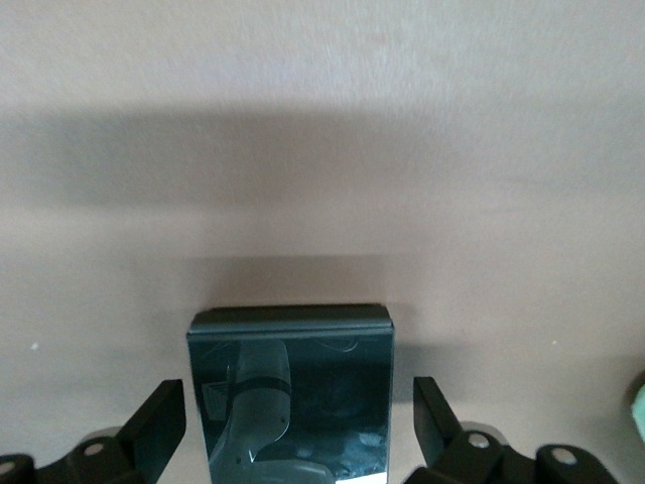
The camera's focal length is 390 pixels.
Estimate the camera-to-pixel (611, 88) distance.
about 4.9 in

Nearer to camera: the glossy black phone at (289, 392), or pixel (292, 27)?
pixel (292, 27)

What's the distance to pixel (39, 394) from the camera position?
about 6.1 in

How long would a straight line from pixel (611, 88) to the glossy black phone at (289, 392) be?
about 5.8 in

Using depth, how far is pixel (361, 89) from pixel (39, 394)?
about 6.7 in

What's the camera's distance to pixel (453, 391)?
about 6.3 in

